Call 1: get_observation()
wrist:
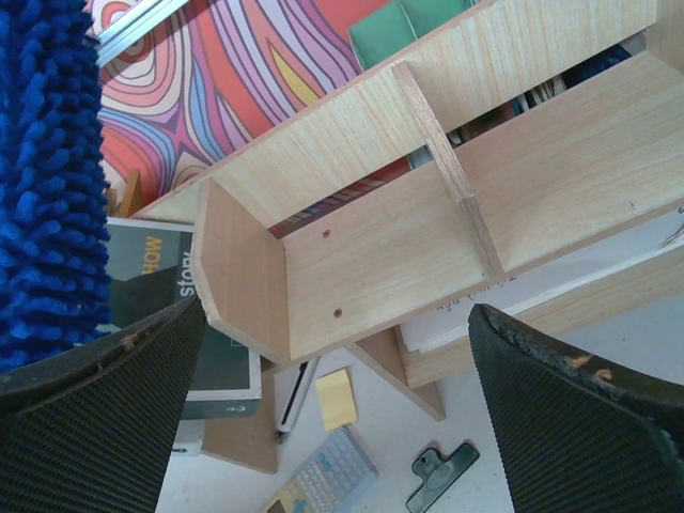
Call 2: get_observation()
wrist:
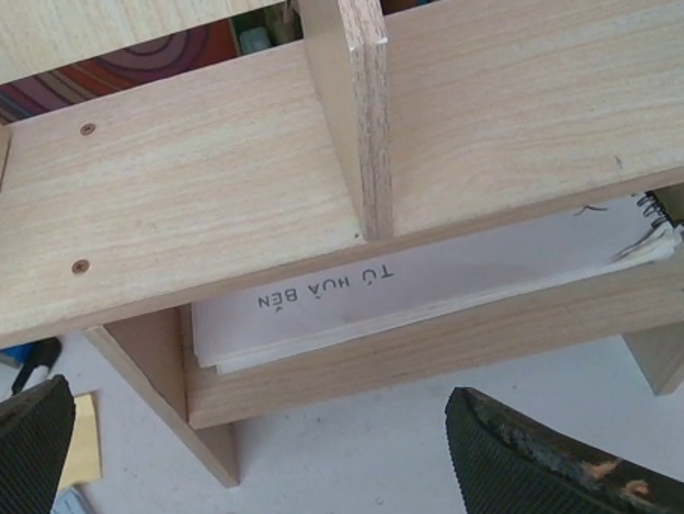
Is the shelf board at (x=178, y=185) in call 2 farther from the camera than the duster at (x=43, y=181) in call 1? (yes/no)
Yes.
